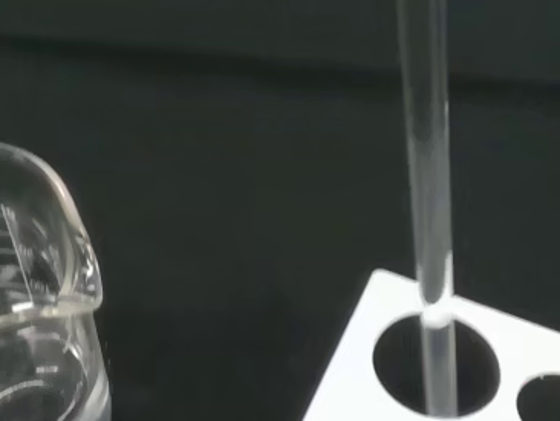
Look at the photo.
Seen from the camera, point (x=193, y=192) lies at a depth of 37.7 centimetres.
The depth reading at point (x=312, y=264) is 35.5 centimetres.
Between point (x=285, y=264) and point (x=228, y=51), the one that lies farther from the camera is point (x=228, y=51).
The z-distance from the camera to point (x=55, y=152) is 38.8 centimetres.
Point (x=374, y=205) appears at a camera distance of 37.6 centimetres.
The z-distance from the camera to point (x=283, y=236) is 36.4 centimetres.
